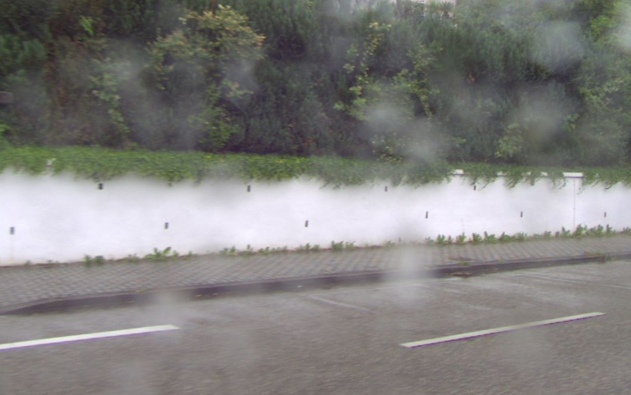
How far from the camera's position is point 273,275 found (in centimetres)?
1192

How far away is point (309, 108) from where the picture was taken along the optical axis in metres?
12.6

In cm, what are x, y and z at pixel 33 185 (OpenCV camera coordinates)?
(-441, -18, 945)

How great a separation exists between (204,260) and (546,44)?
34.7 ft

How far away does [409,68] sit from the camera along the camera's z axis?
43.7 feet

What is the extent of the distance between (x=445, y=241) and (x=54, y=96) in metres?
8.77

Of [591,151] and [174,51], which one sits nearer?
[174,51]

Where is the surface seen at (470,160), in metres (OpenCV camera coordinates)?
(3.58, -0.83, 14.85)

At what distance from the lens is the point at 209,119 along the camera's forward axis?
37.2 feet

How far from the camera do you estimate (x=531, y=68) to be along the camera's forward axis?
1605 centimetres

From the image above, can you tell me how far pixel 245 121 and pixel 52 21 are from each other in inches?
149

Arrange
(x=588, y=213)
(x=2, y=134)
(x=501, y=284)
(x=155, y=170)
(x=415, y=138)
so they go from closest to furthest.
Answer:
1. (x=2, y=134)
2. (x=155, y=170)
3. (x=415, y=138)
4. (x=501, y=284)
5. (x=588, y=213)

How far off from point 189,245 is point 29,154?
311cm

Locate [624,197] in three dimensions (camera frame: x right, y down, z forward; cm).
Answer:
(862, -4, 1828)

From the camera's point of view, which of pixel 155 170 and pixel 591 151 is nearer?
pixel 155 170

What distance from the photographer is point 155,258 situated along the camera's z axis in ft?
34.8

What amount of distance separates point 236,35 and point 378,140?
379 cm

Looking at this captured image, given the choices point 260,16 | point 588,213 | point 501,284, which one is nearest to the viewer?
point 260,16

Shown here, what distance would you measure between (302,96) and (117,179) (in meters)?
4.09

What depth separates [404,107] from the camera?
13.1 m

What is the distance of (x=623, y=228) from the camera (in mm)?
17712

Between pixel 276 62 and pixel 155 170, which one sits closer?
pixel 155 170

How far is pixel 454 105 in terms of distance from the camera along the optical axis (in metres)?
14.6
